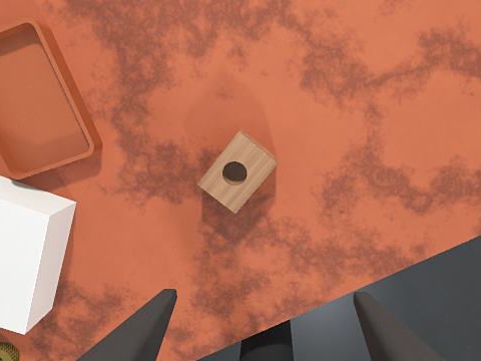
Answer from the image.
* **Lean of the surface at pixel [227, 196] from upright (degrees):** 90°
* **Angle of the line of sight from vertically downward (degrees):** 15°
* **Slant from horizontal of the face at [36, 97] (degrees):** 0°
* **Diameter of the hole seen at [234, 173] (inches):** 1 inch
